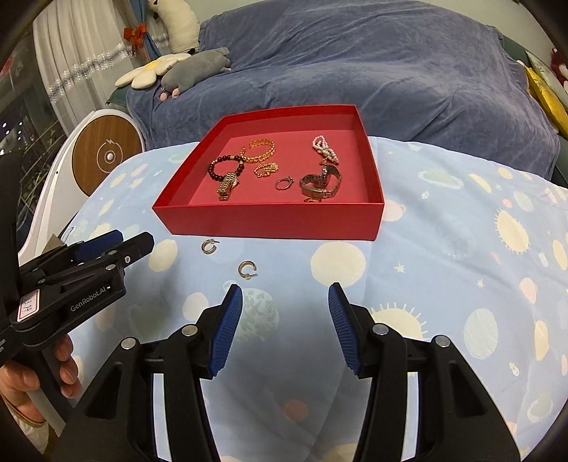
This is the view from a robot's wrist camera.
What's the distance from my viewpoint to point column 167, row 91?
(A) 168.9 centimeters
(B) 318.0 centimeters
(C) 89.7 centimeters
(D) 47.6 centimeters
(C)
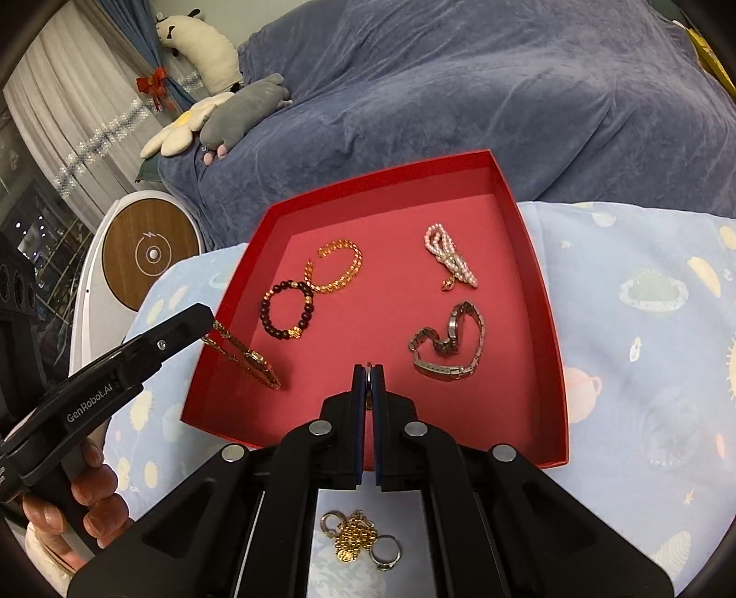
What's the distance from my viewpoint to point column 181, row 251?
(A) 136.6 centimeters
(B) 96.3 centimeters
(B)
